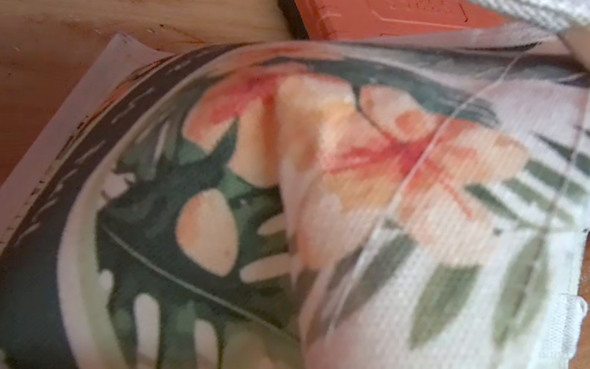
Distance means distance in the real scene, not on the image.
The spot at pixel (x=29, y=27) lies at a distance from the spot at pixel (x=117, y=34) of about 56 mm.
The distance from the camera to the spot at pixel (x=313, y=26) comes out to 453 mm.
The Euclidean distance from the spot at pixel (x=425, y=238) to the spot at pixel (x=33, y=30) measures 391 mm.
From where the picture was taken, the spot at pixel (x=427, y=236) is about 76 mm away.
